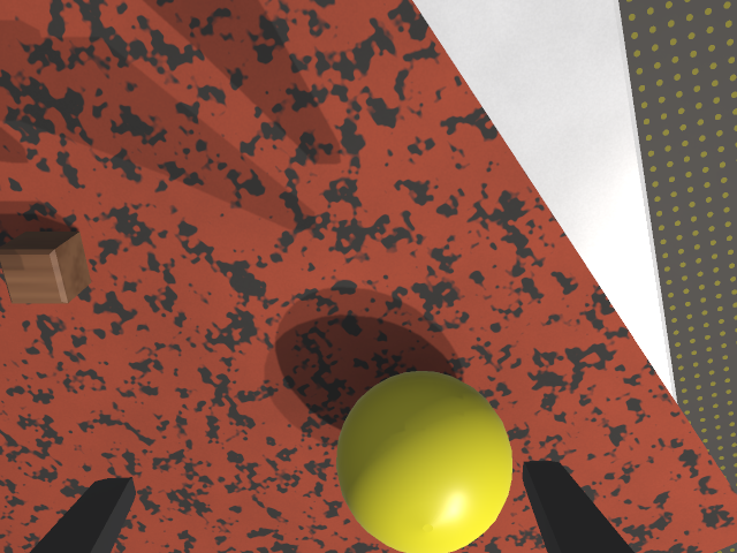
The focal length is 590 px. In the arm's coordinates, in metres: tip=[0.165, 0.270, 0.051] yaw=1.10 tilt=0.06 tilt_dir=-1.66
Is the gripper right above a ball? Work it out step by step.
Ball: pixel (424, 462)
Where the gripper would land: (352, 301)
Offset right in the picture ≈ 0.023 m
Offset up in the picture ≈ -0.025 m
Picture right, in the arm's axes = (cos(yaw), sin(yaw)) = (cos(1.10), sin(1.10)) = (0.454, 0.891)
Picture up, in the arm's axes = (-sin(yaw), cos(yaw)) = (-0.891, 0.454)
Move = offset right × picture right + offset up × picture up = 0.023 × (0.454, 0.891) + (-0.025) × (-0.891, 0.454) = (0.033, 0.009) m
Target = tip + move = (0.165, 0.270) + (0.033, 0.009) = (0.198, 0.279) m
Distance to move = √(0.033² + 0.009²) = 0.034 m
Lined up (within 0.02 m)? 0.034 ≥ 0.02, so no
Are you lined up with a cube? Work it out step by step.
Cube: pixel (44, 266)
Where the gripper would land: (352, 301)
Offset right in the picture ≈ -0.092 m
Offset up in the picture ≈ 0.023 m
Picture right, in the arm's axes = (cos(yaw), sin(yaw)) = (cos(1.10), sin(1.10)) = (0.454, 0.891)
Picture up, in the arm's axes = (-sin(yaw), cos(yaw)) = (-0.891, 0.454)
Move = offset right × picture right + offset up × picture up = -0.092 × (0.454, 0.891) + 0.023 × (-0.891, 0.454) = (-0.062, -0.072) m
Target = tip + move = (0.165, 0.270) + (-0.062, -0.072) = (0.103, 0.198) m
Distance to move = √((-0.062)² + (-0.072)²) = 0.095 m
Lined up (within 0.02 m)? 0.095 ≥ 0.02, so no
